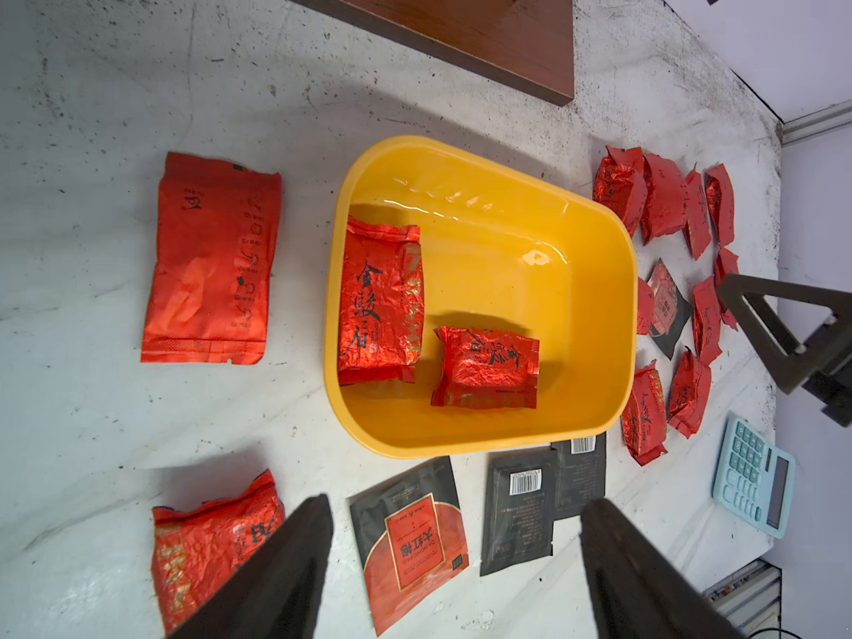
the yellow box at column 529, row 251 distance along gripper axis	9.7in
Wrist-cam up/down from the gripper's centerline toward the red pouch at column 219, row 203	up
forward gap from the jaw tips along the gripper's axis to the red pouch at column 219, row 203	5.1in
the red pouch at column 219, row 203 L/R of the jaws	left
